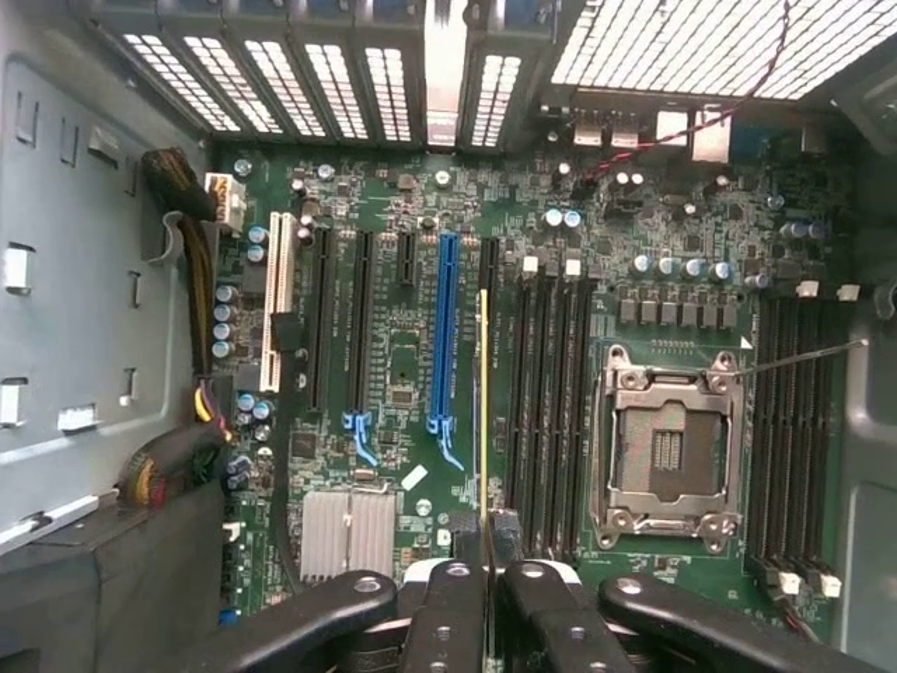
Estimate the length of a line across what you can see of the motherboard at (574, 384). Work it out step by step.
Actual size: about 31.7 cm
Endpoints: (217, 374), (841, 393)
Size in the image = sqrt((841 - 217)^2 + (393 - 374)^2) = 624 px
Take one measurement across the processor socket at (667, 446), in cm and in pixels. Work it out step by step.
Actual size: about 8.3 cm
Endpoints: (665, 535), (669, 369)
Size in the image = sqrt((669 - 665)^2 + (535 - 369)^2) = 166 px
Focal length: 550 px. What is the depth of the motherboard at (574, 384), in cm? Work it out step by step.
Depth = focal length * actual size / size in the image = 550 * 31.7 / 624 = 27.9 cm
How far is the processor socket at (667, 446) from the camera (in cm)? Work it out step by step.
Depth = focal length * actual size / size in the image = 550 * 8.3 / 166 = 27.5 cm
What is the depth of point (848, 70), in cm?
21.9
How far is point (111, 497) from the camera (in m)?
0.203
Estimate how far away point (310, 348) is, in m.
0.267
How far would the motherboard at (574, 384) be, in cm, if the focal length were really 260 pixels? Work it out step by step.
Depth = focal length * actual size / size in the image = 260 * 31.7 / 624 = 13.2 cm
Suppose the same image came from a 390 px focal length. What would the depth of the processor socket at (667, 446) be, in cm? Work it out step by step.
Depth = focal length * actual size / size in the image = 390 * 8.3 / 166 = 19.5 cm
